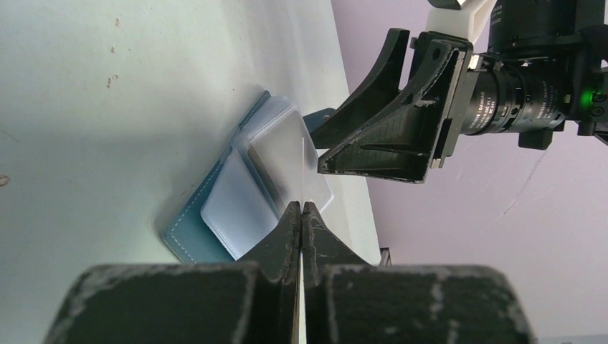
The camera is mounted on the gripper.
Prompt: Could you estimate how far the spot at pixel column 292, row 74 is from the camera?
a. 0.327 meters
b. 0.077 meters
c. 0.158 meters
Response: a

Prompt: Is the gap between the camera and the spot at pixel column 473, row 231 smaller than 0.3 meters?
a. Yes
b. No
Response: b

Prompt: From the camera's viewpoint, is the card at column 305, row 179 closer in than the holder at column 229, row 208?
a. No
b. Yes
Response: a

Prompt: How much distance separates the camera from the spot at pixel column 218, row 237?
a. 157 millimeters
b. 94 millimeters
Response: a

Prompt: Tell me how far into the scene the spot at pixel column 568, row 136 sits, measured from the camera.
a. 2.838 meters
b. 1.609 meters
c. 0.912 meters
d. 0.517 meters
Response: d

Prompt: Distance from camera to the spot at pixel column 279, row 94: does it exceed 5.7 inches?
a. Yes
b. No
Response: a

